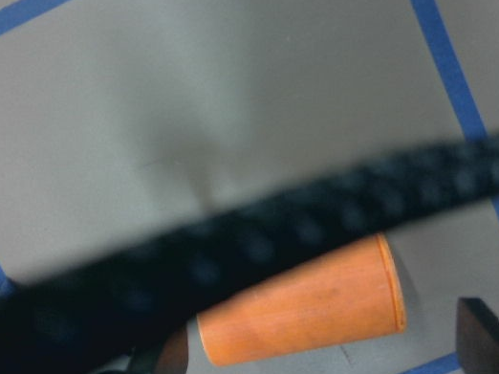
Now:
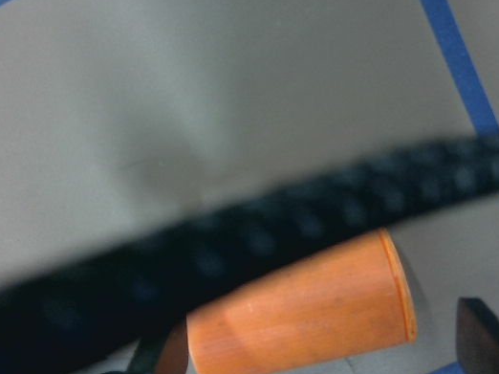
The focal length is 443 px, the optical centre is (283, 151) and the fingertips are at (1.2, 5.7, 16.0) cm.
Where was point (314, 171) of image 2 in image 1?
[314, 175]
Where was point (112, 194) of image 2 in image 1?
[133, 189]
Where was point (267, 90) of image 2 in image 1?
[276, 98]
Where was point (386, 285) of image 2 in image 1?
[379, 278]
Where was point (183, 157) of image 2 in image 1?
[198, 157]
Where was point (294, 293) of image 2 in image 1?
[295, 283]
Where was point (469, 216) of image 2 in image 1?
[460, 220]
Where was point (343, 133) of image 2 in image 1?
[344, 138]
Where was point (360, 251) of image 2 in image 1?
[357, 249]
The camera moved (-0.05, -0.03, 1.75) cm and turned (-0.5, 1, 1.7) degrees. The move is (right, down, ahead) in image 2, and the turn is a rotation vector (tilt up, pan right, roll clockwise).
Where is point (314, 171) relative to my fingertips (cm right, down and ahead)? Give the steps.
Same point in image 1: (314, 175)
Lens distortion: small
Without the rotation = (314, 175) rotated by (0.5, -1, -1.7) degrees = (307, 170)
Parallax in x = 307 - 314 = -7 px, too small to triangulate
Estimated depth ~ 19.2 cm
Right of the camera = (x - centre x) * depth / focal length = (314 - 283) * 19.2 / 443 = 1.3 cm
Down from the camera = (y - centre y) * depth / focal length = (171 - 151) * 19.2 / 443 = 0.9 cm
From the fingertips = (right, down, depth) - fingertips = (1.3, 0.9, 19.2) - (1.2, 5.7, 16.0) = (0.1, -4.8, 3.2) cm
Between the fingers? no
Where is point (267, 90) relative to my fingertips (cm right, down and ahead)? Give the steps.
Same point in image 1: (276, 98)
Lens distortion: small
Without the rotation = (276, 98) rotated by (0.5, -1, -1.7) degrees = (267, 94)
Parallax in y = 94 - 90 = 4 px, too small to triangulate
Estimated depth ~ 18.7 cm
Right of the camera = (x - centre x) * depth / focal length = (267 - 283) * 18.7 / 443 = -0.7 cm
Down from the camera = (y - centre y) * depth / focal length = (90 - 151) * 18.7 / 443 = -2.6 cm
From the fingertips = (right, down, depth) - fingertips = (-0.7, -2.6, 18.7) - (1.2, 5.7, 16.0) = (-1.9, -8.3, 2.7) cm
Between the fingers? no
